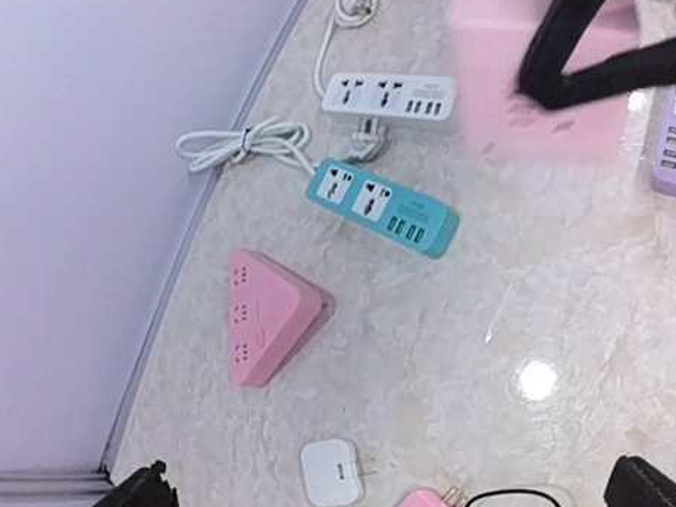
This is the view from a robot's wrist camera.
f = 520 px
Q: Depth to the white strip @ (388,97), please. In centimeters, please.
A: About 51.6 cm.
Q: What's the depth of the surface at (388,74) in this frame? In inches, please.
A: The surface at (388,74) sits about 20.6 in away.
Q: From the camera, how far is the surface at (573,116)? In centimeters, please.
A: About 14.4 cm.
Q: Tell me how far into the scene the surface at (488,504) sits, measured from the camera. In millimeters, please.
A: Approximately 394 mm.
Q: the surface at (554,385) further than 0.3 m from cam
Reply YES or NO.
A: YES.
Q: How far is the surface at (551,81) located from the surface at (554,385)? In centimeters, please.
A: About 32.8 cm.
